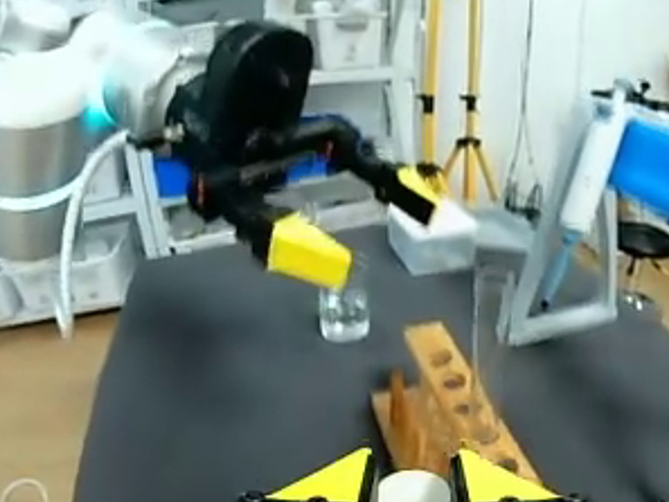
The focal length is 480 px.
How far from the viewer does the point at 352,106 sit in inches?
94.60

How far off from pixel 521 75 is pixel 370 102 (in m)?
0.895

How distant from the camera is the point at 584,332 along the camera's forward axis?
1.677 ft

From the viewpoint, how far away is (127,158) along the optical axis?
1.788 metres

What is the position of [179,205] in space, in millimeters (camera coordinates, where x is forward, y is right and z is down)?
(2197, -751, -220)

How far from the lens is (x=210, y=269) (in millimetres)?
744

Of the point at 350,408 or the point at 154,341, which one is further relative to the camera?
the point at 154,341

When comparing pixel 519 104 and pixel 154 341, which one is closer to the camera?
pixel 154 341

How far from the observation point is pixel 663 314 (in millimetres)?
1744

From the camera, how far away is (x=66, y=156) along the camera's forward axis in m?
0.327

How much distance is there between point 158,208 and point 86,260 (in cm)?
44.8

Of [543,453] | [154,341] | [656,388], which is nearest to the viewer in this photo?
[543,453]

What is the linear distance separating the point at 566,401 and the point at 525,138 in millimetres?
2525

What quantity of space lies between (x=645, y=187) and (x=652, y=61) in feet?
10.352

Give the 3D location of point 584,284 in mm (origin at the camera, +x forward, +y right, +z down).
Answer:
(602, 350, 45)

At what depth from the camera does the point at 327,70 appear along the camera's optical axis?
1807 millimetres

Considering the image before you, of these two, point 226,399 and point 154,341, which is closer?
point 226,399

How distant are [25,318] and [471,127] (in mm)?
2309

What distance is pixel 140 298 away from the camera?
673 mm

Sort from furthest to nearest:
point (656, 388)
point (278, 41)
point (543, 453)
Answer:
point (656, 388)
point (543, 453)
point (278, 41)

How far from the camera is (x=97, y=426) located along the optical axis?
1.423 feet

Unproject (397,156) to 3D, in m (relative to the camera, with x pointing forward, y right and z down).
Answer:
(2.234, 0.293, -0.455)

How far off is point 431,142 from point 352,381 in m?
1.582
